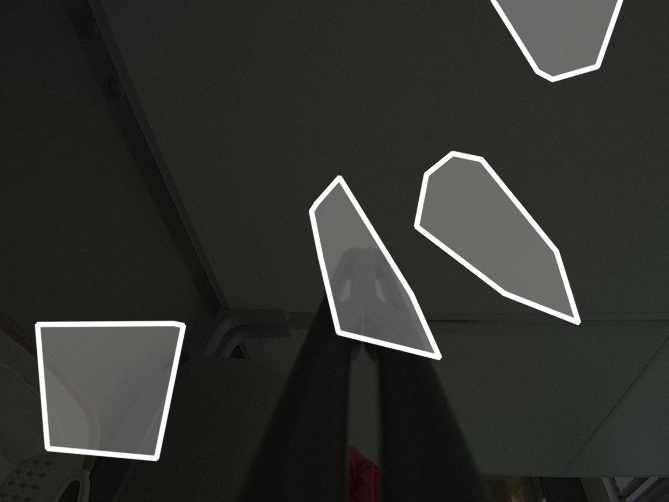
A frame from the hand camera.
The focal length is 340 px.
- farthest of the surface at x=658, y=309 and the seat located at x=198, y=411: surface at x=658, y=309
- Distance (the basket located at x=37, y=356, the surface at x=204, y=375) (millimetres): 321
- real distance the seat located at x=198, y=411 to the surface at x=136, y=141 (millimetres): 505
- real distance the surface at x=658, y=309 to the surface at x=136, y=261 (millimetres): 1143
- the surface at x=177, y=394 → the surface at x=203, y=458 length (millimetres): 136
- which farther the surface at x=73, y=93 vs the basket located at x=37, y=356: surface at x=73, y=93
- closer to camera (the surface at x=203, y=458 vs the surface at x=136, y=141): surface at x=203, y=458
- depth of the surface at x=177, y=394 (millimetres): 606
